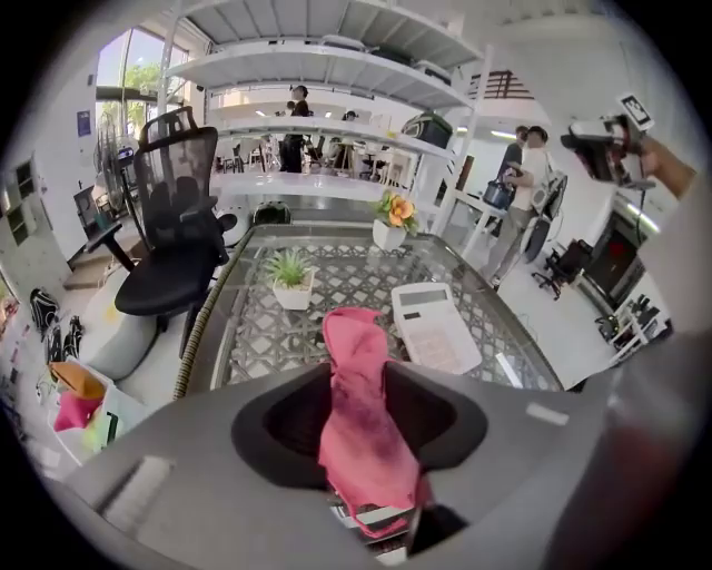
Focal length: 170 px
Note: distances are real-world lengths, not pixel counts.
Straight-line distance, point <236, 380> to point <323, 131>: 158 cm.
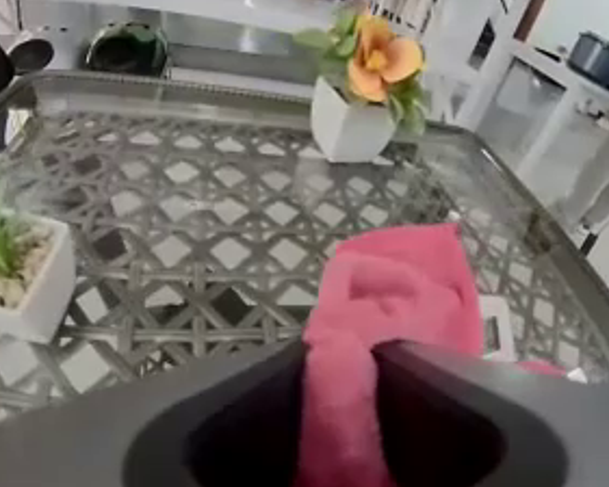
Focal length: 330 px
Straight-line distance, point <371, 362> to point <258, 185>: 21 cm.
